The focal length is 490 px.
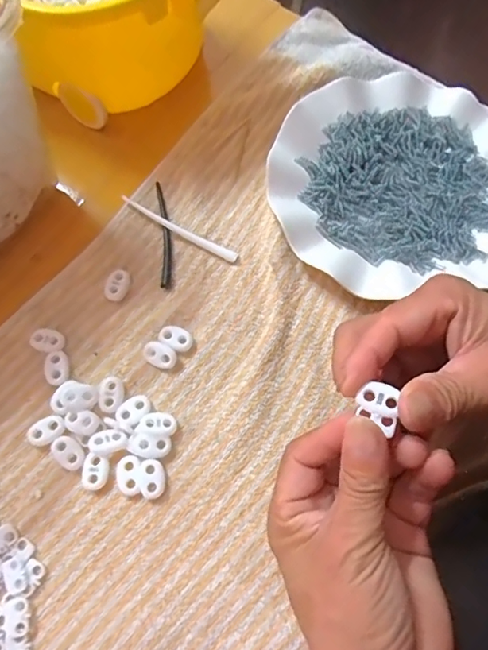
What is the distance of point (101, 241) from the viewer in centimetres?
34.7

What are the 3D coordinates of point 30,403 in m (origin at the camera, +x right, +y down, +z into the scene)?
(-0.134, 0.049, 0.307)

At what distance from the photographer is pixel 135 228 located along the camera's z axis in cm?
34.9

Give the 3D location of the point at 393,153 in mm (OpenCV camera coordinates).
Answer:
(110, -127, 361)

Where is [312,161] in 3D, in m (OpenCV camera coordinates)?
(0.050, -0.119, 0.357)

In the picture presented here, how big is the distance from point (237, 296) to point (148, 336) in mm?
66

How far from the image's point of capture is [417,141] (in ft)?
1.194

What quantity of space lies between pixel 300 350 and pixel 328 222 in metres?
0.093

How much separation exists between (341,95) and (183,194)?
0.139 m

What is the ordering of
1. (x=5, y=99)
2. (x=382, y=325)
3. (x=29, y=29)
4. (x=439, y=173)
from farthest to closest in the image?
(x=439, y=173) > (x=29, y=29) > (x=5, y=99) > (x=382, y=325)

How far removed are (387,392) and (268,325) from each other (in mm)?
113

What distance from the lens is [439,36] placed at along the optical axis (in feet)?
4.185

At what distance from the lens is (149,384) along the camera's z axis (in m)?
0.313

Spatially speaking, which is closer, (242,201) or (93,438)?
(93,438)

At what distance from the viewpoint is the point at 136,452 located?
29.2 centimetres

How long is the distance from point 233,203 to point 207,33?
17.5cm

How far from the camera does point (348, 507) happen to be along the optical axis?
0.218m

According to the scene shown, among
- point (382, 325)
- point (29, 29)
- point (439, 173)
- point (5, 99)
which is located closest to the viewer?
point (382, 325)

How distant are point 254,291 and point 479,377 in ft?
0.514

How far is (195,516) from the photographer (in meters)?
0.286

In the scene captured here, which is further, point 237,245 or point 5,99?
point 237,245

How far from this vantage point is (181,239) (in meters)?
0.346

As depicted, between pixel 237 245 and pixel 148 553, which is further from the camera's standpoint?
pixel 237 245
